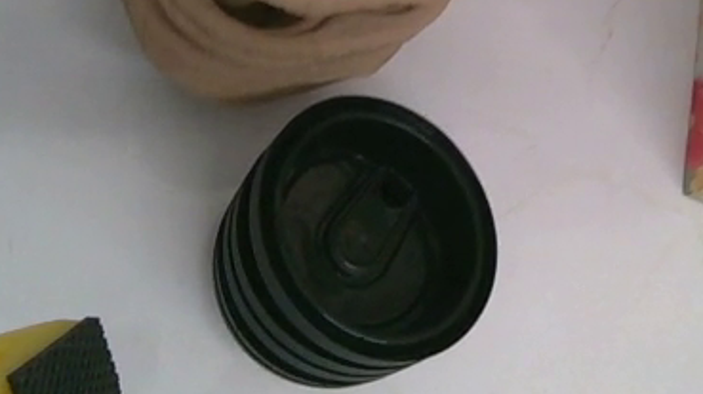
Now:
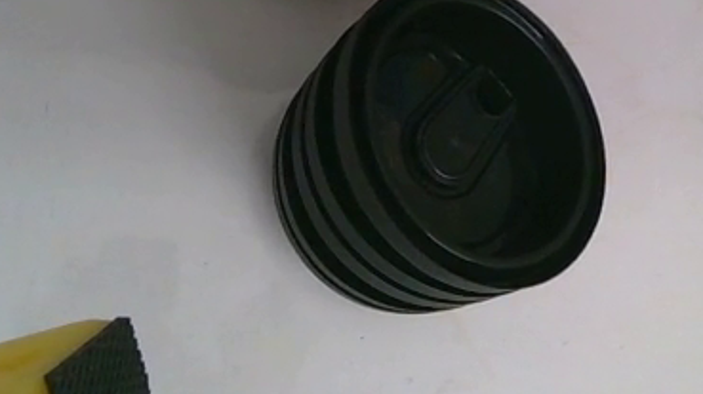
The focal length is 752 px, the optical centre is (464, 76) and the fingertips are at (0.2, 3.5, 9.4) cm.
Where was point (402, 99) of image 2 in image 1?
[313, 208]
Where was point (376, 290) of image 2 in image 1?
[305, 372]
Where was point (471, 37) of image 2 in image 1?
[371, 142]
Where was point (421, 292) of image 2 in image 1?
[342, 371]
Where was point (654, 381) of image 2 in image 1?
out of view
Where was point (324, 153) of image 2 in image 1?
[248, 261]
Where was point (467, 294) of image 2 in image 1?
[380, 368]
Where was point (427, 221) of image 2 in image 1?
[337, 313]
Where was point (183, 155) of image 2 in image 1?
[134, 265]
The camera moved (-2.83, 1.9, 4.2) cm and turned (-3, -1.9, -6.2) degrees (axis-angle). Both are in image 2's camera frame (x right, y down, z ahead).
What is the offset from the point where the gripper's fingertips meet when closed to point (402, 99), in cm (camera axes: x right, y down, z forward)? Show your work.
In image 1: (313, 208)
Lens distortion: small
Without the rotation = (313, 208) rotated by (3, 1.9, 6.2) degrees = (329, 152)
Disparity in x = 329 - 402 = -73 px
Pixels from centre = 329 - 464 = -135 px
Depth = (focal length * move right - pixels from centre * move ahead) / disparity = (752 * (-2.83) - (-135) * 4.2) / (-73) = (-2128.16 - (-567)) / (-73) = -1561.16 / (-73) = 21.4 cm
Right of the camera = (x - centre x) * depth / focal length = (402 - 464) * 21.4 / 752 = -1.8 cm
Down from the camera = (y - centre y) * depth / focal length = (99 - 76) * 21.4 / 752 = 0.7 cm
From the fingertips = (right, down, depth) - fingertips = (-1.8, 0.7, 21.4) - (0.2, 3.5, 9.4) = (-2.0, -2.8, 12.0) cm
Between the fingers? no
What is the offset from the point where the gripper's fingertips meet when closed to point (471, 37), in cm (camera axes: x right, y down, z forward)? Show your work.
In image 1: (371, 142)
Lens distortion: small
Without the rotation = (371, 142) rotated by (3, 1.9, 6.2) degrees = (392, 93)
Disparity in x = 392 - 471 = -79 px
Pixels from centre = 392 - 464 = -72 px
Depth = (focal length * move right - pixels from centre * move ahead) / disparity = (752 * (-2.83) - (-72) * 4.2) / (-79) = (-2128.16 - (-302.4)) / (-79) = -1825.76 / (-79) = 23.1 cm
Right of the camera = (x - centre x) * depth / focal length = (471 - 464) * 23.1 / 752 = 0.2 cm
Down from the camera = (y - centre y) * depth / focal length = (37 - 76) * 23.1 / 752 = -1.2 cm
From the fingertips = (right, down, depth) - fingertips = (0.2, -1.2, 23.1) - (0.2, 3.5, 9.4) = (0.0, -4.7, 13.7) cm
Between the fingers? no
